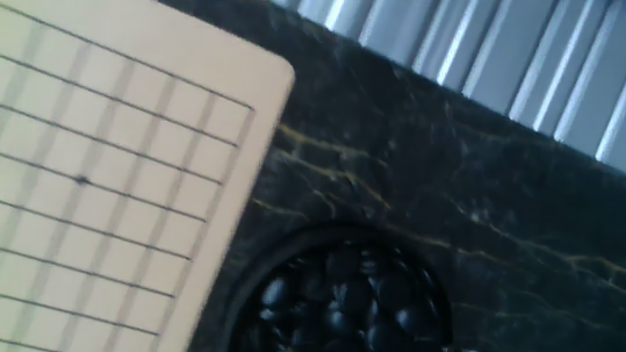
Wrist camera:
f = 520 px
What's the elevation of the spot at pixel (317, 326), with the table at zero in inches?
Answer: 1.5 inches
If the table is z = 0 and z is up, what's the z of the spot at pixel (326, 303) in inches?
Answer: 1.4 inches
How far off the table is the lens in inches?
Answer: 12.3 inches
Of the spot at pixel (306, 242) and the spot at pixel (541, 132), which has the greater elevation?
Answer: the spot at pixel (306, 242)
